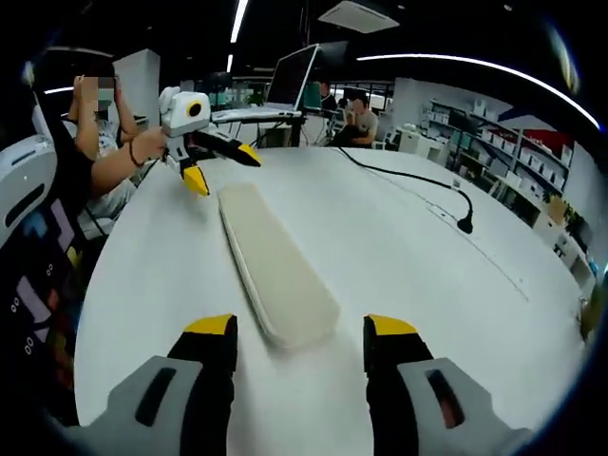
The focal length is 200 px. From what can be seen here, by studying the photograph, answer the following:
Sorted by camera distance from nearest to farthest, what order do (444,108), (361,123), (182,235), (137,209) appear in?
(182,235)
(137,209)
(361,123)
(444,108)

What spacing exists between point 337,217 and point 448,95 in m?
5.532

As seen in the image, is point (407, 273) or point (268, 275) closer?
point (268, 275)

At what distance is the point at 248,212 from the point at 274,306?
0.138m

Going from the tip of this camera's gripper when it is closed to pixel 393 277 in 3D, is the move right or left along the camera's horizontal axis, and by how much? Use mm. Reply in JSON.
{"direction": "right", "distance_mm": 89}

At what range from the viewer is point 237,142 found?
11.75 inches

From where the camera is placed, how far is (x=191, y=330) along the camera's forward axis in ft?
0.272

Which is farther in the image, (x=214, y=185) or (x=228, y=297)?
(x=214, y=185)

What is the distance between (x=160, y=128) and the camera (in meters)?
0.251

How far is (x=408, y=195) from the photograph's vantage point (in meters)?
0.391

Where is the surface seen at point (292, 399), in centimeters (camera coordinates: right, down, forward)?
(-0.6, 11.5, 9.7)

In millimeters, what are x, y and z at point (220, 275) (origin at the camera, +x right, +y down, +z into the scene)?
(-79, 48, 182)

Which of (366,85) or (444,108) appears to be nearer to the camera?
(444,108)

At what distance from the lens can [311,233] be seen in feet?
0.827

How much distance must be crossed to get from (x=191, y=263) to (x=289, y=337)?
0.138 meters

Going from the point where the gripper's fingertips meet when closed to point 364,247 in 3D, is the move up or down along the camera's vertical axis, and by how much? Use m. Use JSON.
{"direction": "up", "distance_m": 0.031}

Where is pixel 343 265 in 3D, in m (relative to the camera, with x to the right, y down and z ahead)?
(0.045, 0.041, 0.209)

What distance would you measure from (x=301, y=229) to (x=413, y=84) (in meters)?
6.048

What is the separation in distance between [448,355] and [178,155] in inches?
15.71

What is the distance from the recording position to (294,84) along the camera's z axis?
0.525m

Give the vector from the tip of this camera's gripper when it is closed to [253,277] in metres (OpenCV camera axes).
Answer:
(-0.048, -0.017, 0.020)

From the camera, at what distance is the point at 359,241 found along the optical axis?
0.802 feet

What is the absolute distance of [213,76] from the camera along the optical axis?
2640mm

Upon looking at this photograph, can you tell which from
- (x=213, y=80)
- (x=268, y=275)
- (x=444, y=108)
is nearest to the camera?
(x=268, y=275)

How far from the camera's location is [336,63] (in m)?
1.282

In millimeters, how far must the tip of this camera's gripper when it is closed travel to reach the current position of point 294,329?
21

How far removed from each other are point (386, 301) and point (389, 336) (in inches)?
4.05
